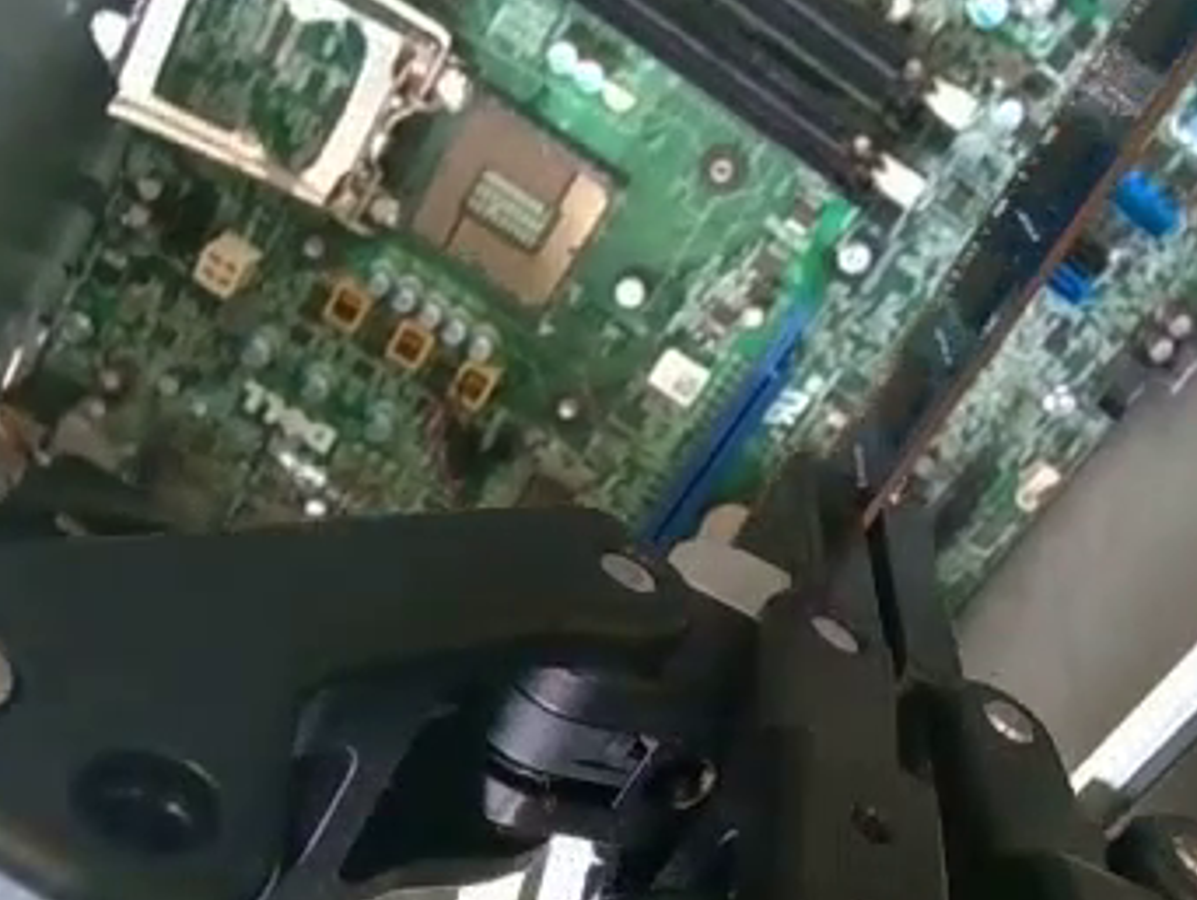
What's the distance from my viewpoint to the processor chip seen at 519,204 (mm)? 344 millimeters
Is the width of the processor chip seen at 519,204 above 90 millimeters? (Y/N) N
